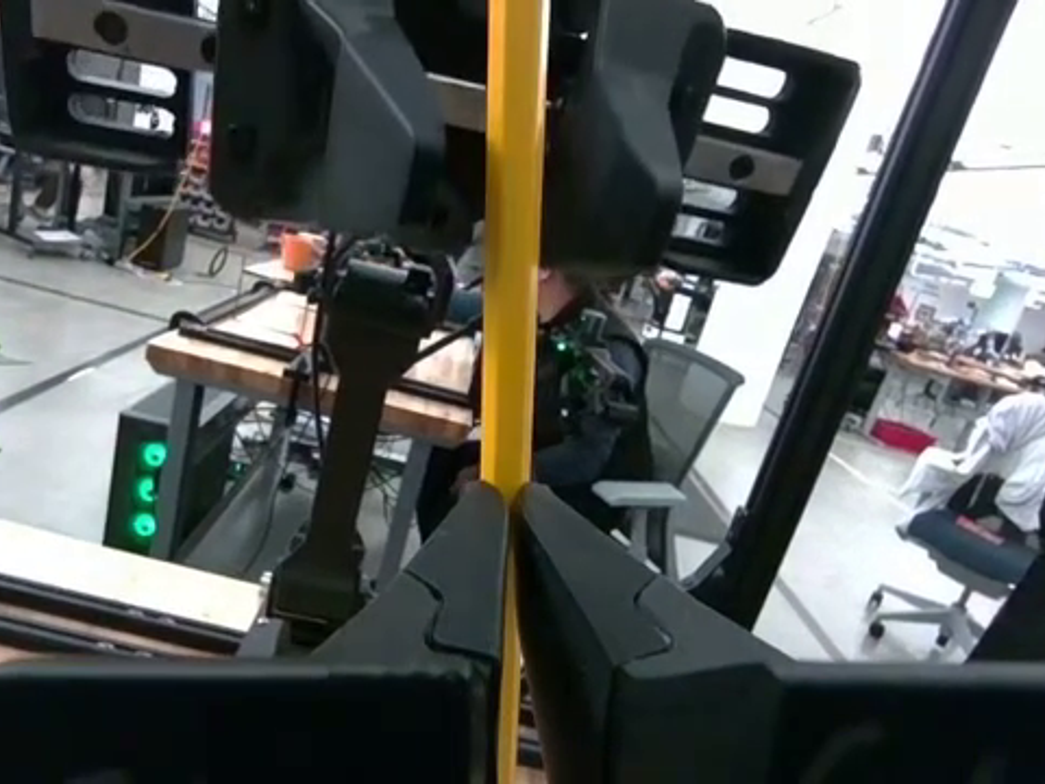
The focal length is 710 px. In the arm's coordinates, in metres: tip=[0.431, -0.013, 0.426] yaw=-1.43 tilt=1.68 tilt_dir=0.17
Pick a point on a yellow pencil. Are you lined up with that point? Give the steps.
Yellow pencil: pixel (512, 240)
Going straight down, the gripper lands: below the picture
Error right in the picture ≈ -0.013 m
Error up in the picture ≈ -0.004 m
Picture right, in the arm's axes = (cos(yaw), sin(yaw)) = (cos(-1.43), sin(-1.43)) = (0.140, -0.990)
Picture up, in the arm's axes = (-sin(yaw), cos(yaw)) = (0.990, 0.140)
Move = error right × picture right + error up × picture up = -0.013 × (0.140, -0.990) + (-0.004) × (0.990, 0.140) = (-0.006, 0.012) m
New position = tip + move = (0.431, -0.013) + (-0.006, 0.012) = (0.425, -0.001) m
Length of the move = √((-0.006)² + 0.012²) = 0.013 m
Lined up (within 0.02 m)? 0.013 < 0.02, so yes
